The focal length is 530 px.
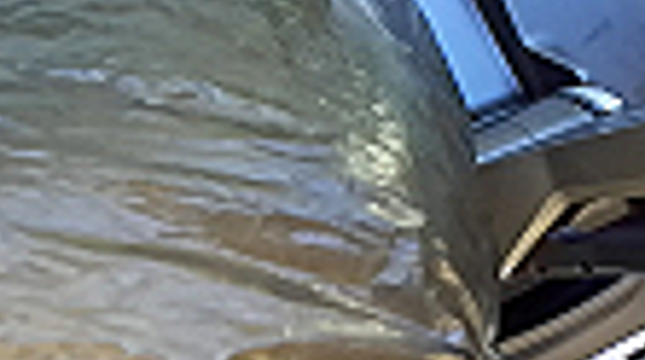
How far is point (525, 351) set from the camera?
0.432 m

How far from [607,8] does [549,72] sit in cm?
10.9

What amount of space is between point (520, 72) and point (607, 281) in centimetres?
21.2

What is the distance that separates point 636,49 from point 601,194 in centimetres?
37.3

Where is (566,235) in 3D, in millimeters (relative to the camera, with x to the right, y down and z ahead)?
(135, 31, 284)

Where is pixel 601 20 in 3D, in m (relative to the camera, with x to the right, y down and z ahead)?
(0.286, -0.164, 0.523)

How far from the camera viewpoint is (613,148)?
0.220 meters

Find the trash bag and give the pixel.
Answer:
(159, 200)

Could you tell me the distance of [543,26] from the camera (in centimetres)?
50.8

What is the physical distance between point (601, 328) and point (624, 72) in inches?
10.04

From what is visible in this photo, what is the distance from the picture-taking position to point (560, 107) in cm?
40.4

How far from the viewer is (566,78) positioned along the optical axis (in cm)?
49.5

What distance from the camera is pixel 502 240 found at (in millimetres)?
301

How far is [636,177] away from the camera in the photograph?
21.6 centimetres

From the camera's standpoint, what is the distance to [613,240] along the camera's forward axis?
0.844 ft
